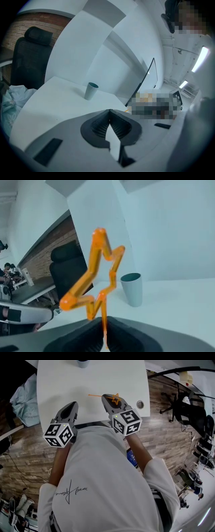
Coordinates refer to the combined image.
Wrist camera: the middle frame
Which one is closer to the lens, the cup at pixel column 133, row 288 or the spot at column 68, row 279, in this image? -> Going with the cup at pixel column 133, row 288.
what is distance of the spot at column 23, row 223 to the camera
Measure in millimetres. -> I'd say 1417 millimetres.
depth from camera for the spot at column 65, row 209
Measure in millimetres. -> The depth is 772 millimetres.
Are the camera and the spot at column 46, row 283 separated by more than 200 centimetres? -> no
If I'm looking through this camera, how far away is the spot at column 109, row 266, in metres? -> Estimated at 0.644 metres.
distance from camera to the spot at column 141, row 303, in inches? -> Close to 13.9 inches.
